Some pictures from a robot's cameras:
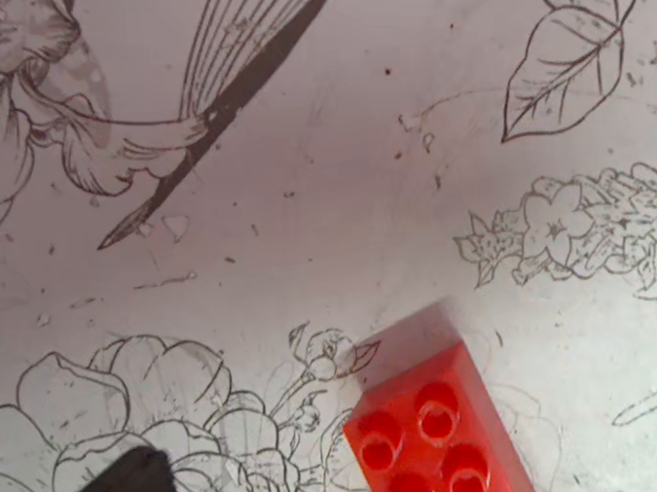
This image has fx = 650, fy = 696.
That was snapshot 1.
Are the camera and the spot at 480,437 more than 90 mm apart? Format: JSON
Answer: {"value": true}
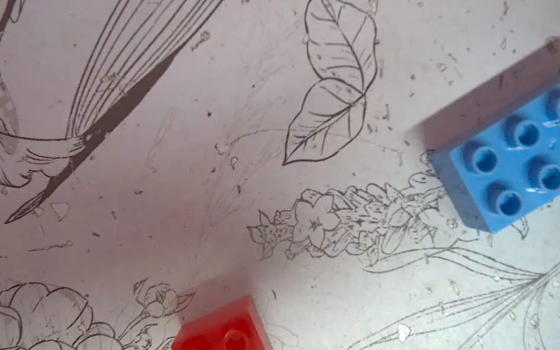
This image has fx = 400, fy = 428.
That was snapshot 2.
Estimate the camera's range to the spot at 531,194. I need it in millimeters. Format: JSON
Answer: {"value_mm": 145}
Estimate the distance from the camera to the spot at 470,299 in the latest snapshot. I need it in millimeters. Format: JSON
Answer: {"value_mm": 165}
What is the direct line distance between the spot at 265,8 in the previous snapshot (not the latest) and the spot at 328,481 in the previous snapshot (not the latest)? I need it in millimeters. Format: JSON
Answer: {"value_mm": 124}
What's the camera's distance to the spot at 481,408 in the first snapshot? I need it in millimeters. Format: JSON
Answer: {"value_mm": 169}
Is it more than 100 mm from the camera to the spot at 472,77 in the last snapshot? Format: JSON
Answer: {"value": true}
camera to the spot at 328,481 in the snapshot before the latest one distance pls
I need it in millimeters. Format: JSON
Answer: {"value_mm": 202}
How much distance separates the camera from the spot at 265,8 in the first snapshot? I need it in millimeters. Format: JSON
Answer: {"value_mm": 182}
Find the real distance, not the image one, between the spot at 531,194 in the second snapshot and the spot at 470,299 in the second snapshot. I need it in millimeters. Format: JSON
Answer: {"value_mm": 46}
